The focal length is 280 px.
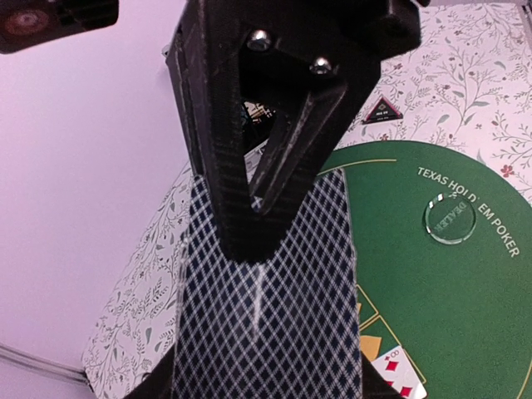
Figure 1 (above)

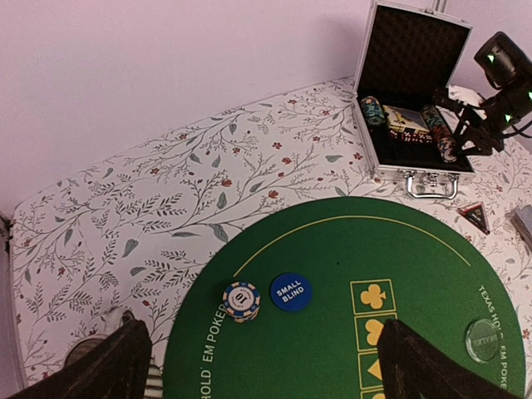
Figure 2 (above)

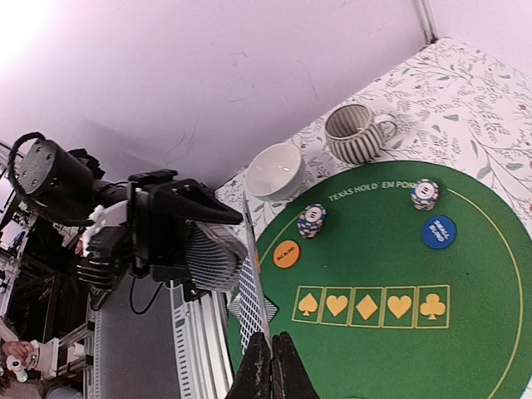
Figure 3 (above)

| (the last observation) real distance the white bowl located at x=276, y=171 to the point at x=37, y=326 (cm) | 364.2 |
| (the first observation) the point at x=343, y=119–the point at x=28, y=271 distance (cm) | 64.3 |
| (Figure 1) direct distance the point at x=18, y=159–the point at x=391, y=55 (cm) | 60.6 |
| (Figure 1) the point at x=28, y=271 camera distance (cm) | 43.2 |
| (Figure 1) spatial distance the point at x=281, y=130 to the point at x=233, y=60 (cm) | 4.4 |
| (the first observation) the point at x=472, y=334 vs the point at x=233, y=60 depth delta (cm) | 12.8 |
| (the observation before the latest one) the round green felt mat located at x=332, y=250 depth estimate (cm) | 35.7 |
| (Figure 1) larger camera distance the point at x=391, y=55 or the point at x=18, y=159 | point at x=18, y=159 |
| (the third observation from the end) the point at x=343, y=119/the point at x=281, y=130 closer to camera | point at x=343, y=119 |
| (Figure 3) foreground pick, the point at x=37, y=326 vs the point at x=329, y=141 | point at x=329, y=141 |
